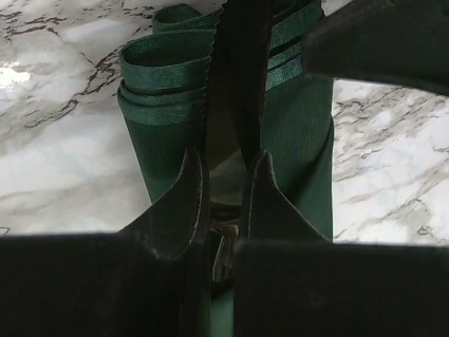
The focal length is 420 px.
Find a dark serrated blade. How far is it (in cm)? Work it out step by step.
Pixel: (246, 18)
Endpoints: (215, 42), (269, 47)
Apparent size = √((269 − 215)² + (47 − 42)²) = 54 px
True size ≈ 1.6 cm
Depth = focal length × true size ÷ apparent size = 420 × 1.6 ÷ 54 = 12.4 cm
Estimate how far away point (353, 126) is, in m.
0.21
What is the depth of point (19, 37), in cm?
13.8
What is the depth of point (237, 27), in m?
0.12
